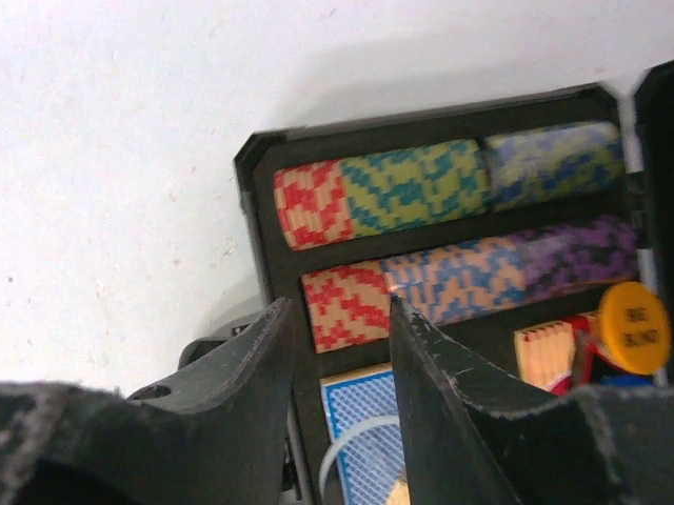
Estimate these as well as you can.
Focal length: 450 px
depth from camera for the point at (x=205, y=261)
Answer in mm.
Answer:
~262mm
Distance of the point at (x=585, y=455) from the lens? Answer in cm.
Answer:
~3.7cm
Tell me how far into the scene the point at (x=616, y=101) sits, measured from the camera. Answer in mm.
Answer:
~238mm
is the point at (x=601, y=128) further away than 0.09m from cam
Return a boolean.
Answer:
True
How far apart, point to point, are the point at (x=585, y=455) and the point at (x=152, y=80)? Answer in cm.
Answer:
~27.2cm
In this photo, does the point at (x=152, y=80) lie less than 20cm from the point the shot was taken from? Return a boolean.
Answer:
False
